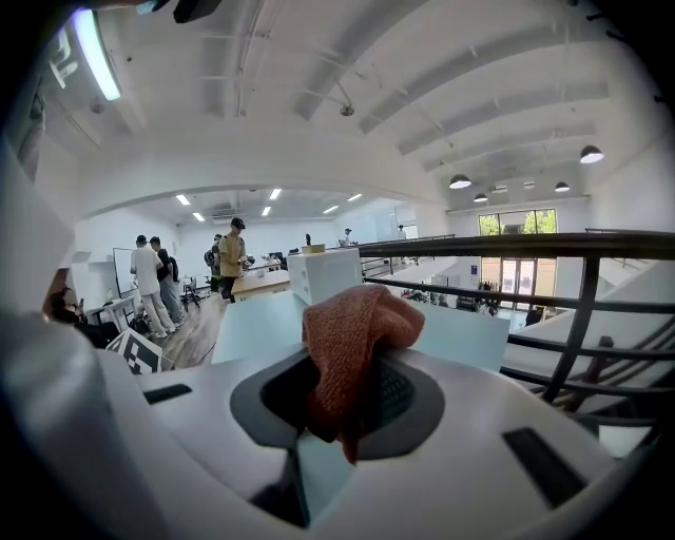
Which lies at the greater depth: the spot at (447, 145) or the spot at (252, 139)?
the spot at (447, 145)
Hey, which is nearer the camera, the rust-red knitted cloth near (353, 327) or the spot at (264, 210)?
the rust-red knitted cloth near (353, 327)
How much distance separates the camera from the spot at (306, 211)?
5.79 m
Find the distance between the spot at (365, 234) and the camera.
5.70 m
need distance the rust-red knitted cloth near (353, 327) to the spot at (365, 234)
5.81 m
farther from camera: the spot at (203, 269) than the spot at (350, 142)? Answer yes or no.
yes
